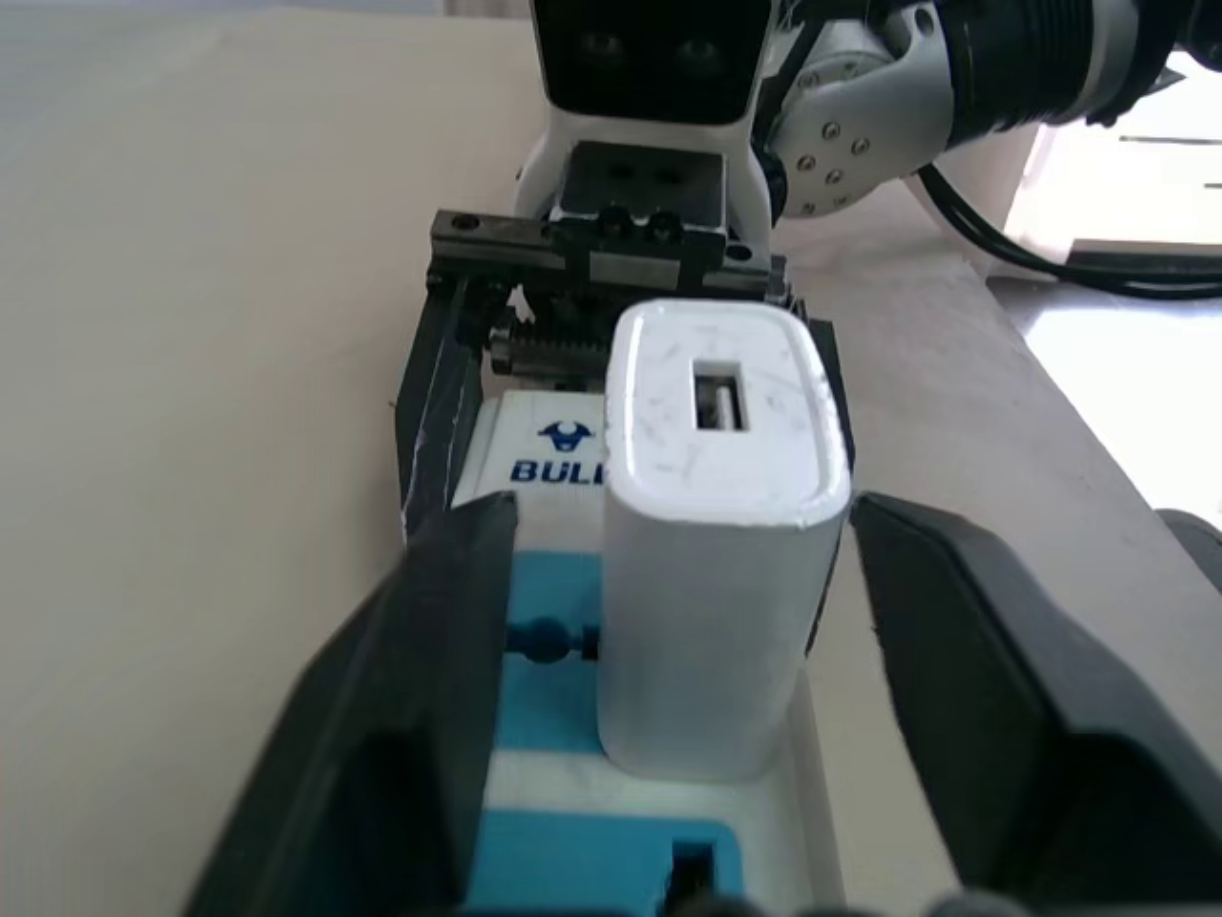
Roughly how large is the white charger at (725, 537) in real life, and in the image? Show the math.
Actual size ≈ 6.8 cm
Opposite edges: (717, 780), (733, 303)
Apparent size = √((733 − 717)² + (780 − 303)²) = 477 px
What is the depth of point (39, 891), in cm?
11.1
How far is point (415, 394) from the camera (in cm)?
15.4
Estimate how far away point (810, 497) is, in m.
0.08
